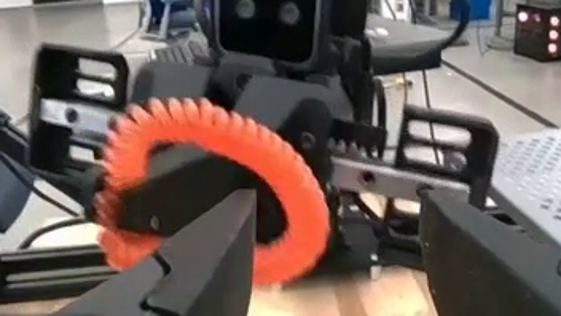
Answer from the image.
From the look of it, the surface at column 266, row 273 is 132 mm from the camera.
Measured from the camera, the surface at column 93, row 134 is 219 mm away.
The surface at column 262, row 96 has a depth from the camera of 171 mm.
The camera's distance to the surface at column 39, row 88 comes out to 215 mm.
